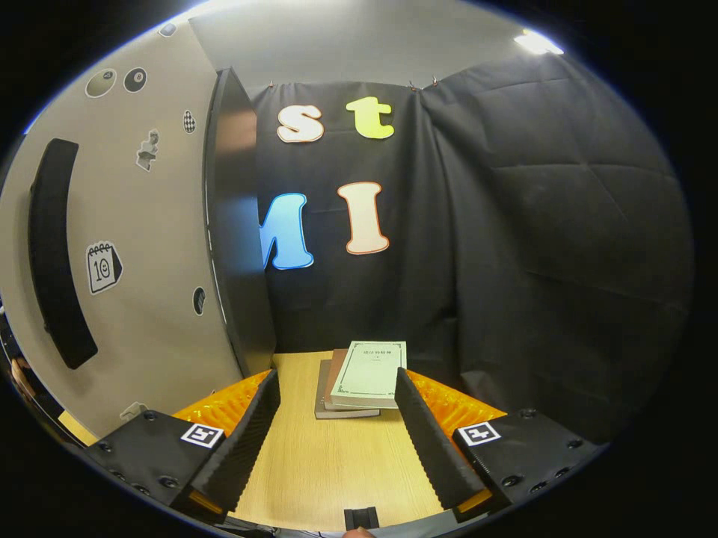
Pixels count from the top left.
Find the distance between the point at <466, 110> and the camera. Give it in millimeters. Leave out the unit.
638
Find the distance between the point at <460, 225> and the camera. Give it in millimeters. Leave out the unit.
760
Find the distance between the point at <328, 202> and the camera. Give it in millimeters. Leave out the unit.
824
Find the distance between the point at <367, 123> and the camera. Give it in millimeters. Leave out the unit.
814
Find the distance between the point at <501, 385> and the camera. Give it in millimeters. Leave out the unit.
644
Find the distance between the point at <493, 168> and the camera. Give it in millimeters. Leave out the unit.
633
